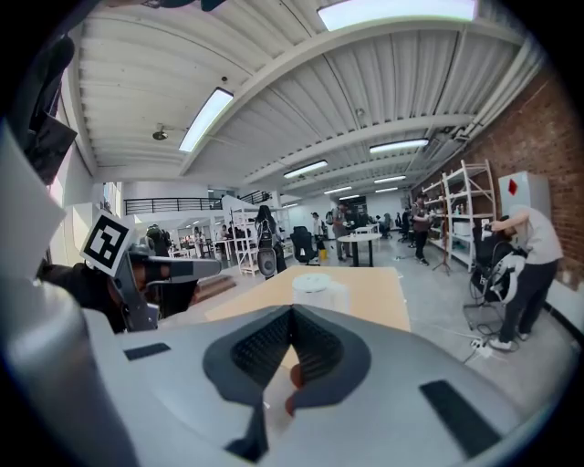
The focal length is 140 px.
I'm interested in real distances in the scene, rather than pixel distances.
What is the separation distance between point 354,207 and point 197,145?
5852 mm

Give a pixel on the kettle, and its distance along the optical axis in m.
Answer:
(320, 289), 0.381 m

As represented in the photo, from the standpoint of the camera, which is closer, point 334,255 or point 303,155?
point 303,155

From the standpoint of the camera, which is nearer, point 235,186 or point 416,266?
point 416,266

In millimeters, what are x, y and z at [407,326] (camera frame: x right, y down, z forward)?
(451, 362, 390)

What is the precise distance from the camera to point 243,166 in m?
3.25

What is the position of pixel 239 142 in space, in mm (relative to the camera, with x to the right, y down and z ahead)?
(-1026, -1777, 2247)

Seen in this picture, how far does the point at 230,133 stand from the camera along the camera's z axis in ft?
6.28

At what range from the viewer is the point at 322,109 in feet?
5.50

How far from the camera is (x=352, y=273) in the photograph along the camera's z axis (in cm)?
105.7

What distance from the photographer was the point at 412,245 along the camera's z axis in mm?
3820

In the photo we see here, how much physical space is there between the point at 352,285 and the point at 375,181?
534.3 centimetres

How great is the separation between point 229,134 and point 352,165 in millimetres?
3770

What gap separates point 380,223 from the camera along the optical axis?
527.2cm

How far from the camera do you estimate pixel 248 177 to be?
152.80 inches

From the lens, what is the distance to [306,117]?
1.83m

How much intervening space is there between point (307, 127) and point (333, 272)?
246.1cm

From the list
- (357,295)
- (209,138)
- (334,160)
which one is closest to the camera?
(357,295)
